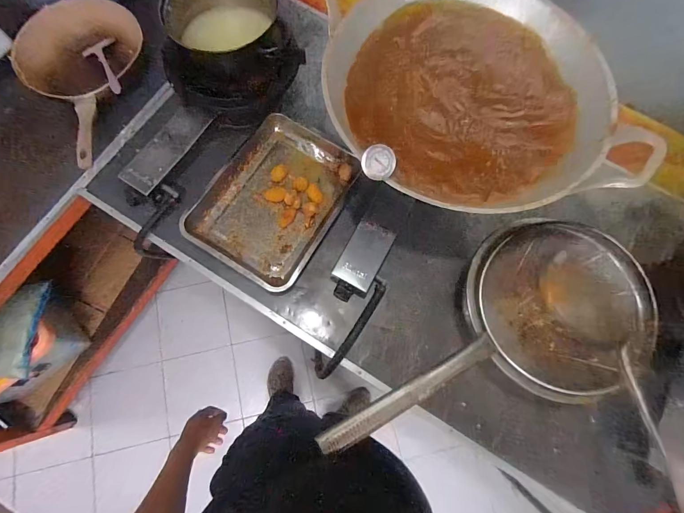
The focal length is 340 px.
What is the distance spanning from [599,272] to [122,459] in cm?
176.0

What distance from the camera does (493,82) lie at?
2.195 ft

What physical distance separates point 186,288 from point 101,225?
42.0 centimetres

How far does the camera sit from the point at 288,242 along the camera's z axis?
2.532 ft

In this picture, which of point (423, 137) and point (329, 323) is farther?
point (329, 323)

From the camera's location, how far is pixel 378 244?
72.3 centimetres

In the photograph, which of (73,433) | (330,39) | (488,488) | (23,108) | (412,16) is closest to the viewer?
(330,39)

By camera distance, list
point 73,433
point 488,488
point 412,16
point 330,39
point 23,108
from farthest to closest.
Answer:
1. point 488,488
2. point 73,433
3. point 23,108
4. point 412,16
5. point 330,39

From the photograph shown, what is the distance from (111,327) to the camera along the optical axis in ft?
4.145

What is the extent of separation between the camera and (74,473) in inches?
50.91

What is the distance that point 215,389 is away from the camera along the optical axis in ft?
4.652

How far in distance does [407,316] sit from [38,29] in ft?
3.664

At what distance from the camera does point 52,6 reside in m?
0.785

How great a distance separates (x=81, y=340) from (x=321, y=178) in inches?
41.86

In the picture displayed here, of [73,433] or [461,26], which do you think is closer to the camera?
[461,26]

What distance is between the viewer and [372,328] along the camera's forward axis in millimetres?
744

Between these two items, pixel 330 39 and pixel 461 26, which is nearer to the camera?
pixel 330 39

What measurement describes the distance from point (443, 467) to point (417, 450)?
0.117 m

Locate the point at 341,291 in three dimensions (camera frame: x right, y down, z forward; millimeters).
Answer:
(-3, 75, 740)

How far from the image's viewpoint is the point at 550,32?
684mm

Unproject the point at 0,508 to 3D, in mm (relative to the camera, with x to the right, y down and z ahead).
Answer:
(-1257, 926, 1200)

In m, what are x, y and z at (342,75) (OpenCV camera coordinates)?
(-0.001, -0.336, 0.624)

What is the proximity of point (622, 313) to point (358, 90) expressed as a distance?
66.4cm
